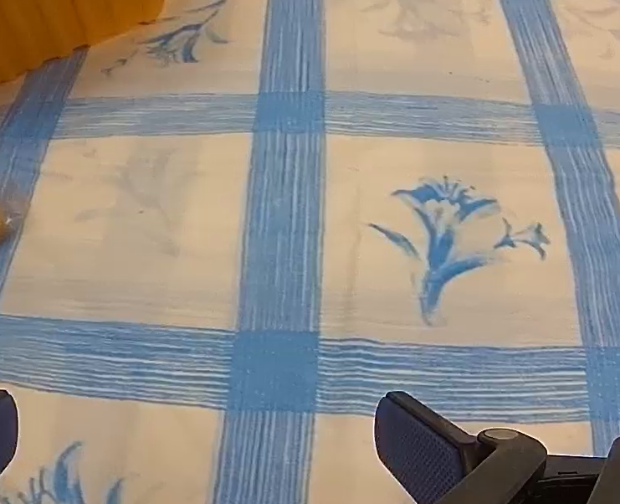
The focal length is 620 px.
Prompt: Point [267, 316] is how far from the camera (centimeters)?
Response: Approximately 20.8 cm

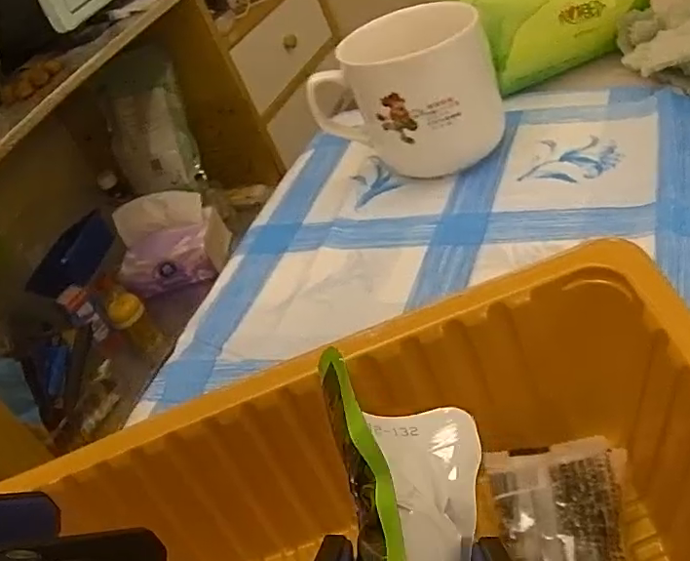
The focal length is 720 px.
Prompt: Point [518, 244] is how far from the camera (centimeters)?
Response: Approximately 35.6 cm

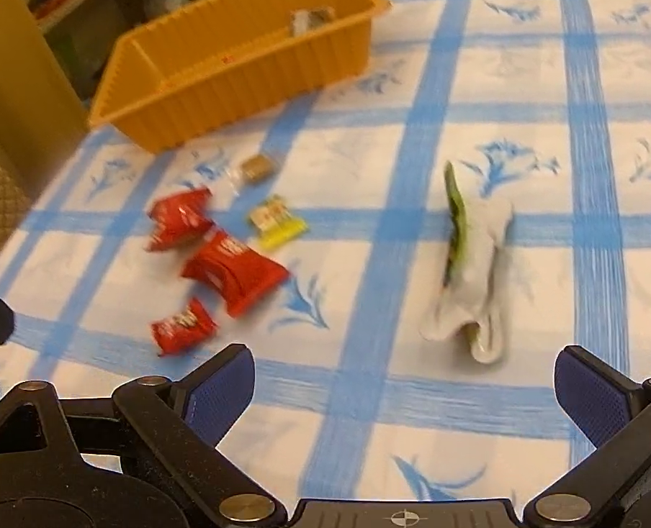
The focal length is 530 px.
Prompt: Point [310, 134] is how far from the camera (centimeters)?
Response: Approximately 42.1 cm

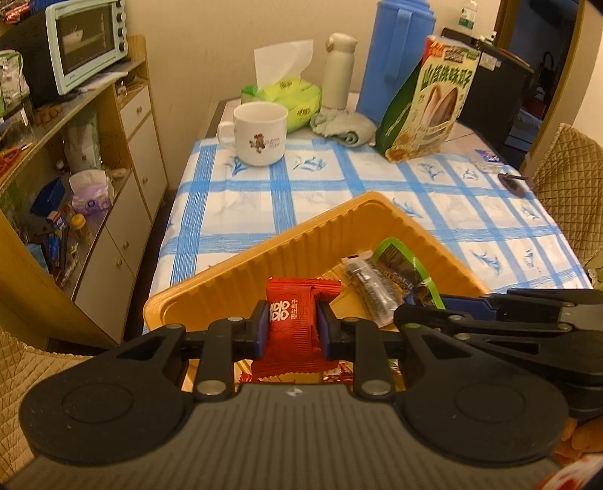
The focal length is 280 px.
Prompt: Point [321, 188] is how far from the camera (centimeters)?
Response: Approximately 41.3 cm

